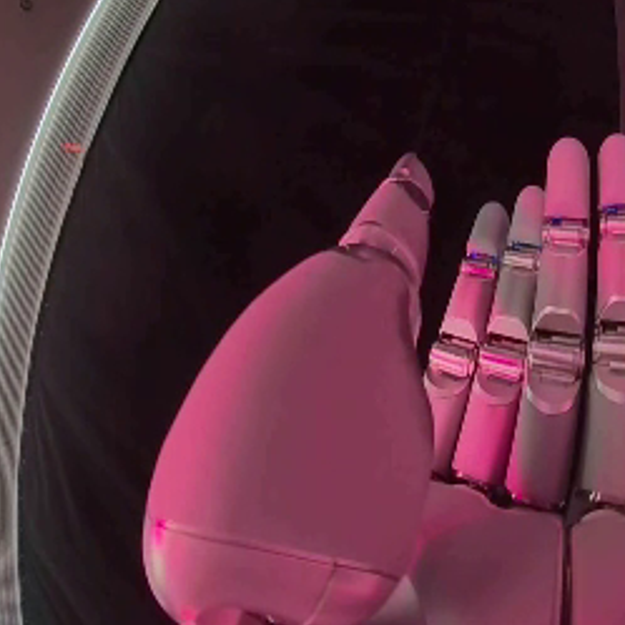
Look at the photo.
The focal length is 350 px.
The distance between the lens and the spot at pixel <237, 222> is 73.0 cm.
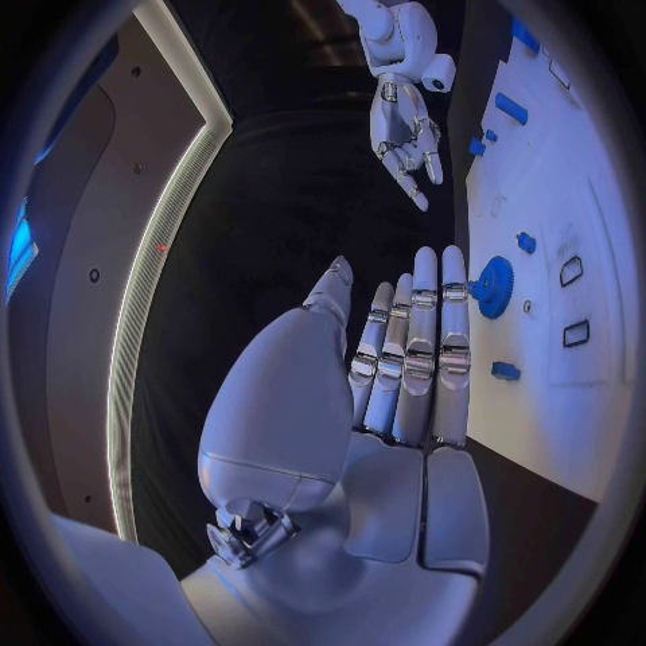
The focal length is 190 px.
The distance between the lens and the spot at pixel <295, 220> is 70.7 cm.
